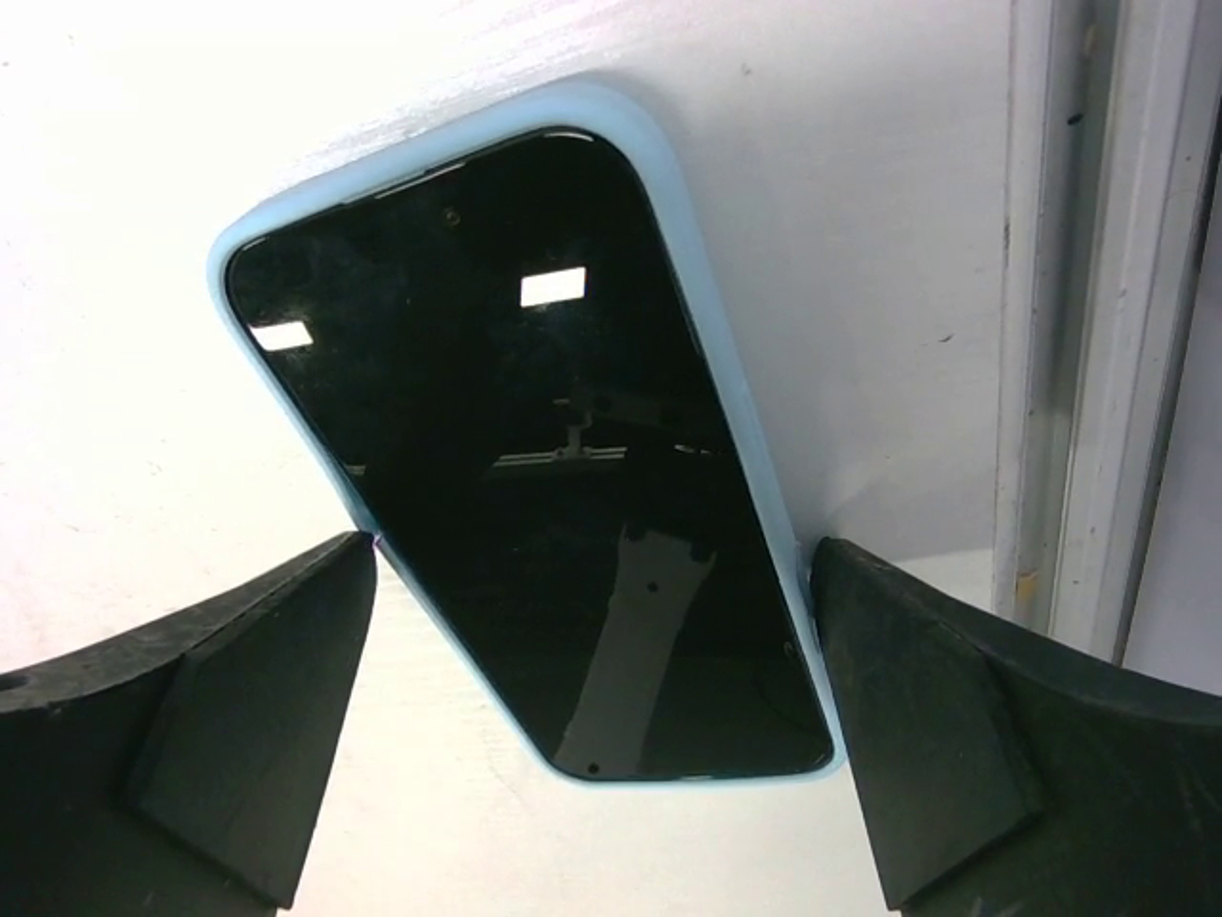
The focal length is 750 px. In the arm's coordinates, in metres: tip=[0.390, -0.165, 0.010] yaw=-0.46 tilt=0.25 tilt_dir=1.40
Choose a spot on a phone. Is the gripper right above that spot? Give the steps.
Phone: pixel (464, 310)
Spot straight below the gripper: (592, 550)
Error right in the image ≈ -0.019 m
Error up in the image ≈ 0.054 m
Image right, in the arm's axes = (cos(yaw), sin(yaw)) = (cos(-0.46), sin(-0.46)) = (0.896, -0.444)
Image up, in the arm's axes = (-sin(yaw), cos(yaw)) = (0.444, 0.896)
Move = error right × image right + error up × image up = -0.019 × (0.896, -0.444) + 0.054 × (0.444, 0.896) = (0.007, 0.057) m
Target = tip + move = (0.390, -0.165) + (0.007, 0.057) = (0.397, -0.108) m
Distance to move = √(0.007² + 0.057²) = 0.057 m
Lined up (within 0.02 m)? 0.057 ≥ 0.02, so no
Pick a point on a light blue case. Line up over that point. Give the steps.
Light blue case: pixel (569, 104)
Spot straight below the gripper: (592, 550)
Error right in the image ≈ -0.003 m
Error up in the image ≈ 0.082 m
Image right, in the arm's axes = (cos(yaw), sin(yaw)) = (cos(-0.46), sin(-0.46)) = (0.896, -0.444)
Image up, in the arm's axes = (-sin(yaw), cos(yaw)) = (0.444, 0.896)
Move = error right × image right + error up × image up = -0.003 × (0.896, -0.444) + 0.082 × (0.444, 0.896) = (0.034, 0.075) m
Target = tip + move = (0.390, -0.165) + (0.034, 0.075) = (0.424, -0.090) m
Distance to move = √(0.034² + 0.075²) = 0.082 m
Lined up to begin with (within 0.02 m)? 0.082 ≥ 0.02, so no
